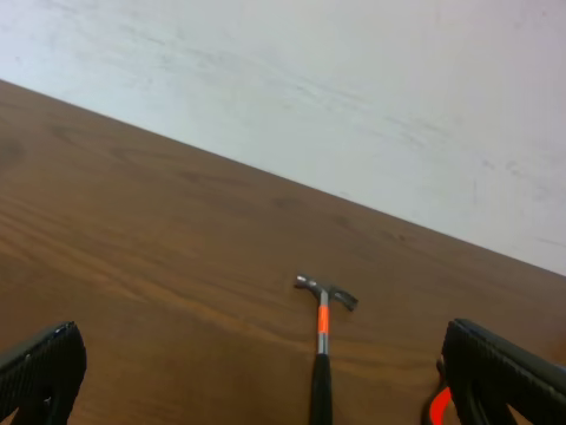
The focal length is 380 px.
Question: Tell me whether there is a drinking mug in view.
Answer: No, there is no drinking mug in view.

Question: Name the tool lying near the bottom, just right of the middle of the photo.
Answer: It is a claw hammer.

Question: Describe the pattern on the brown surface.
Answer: Streaky wood grain

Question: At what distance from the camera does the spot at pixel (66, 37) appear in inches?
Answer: 21.5 inches

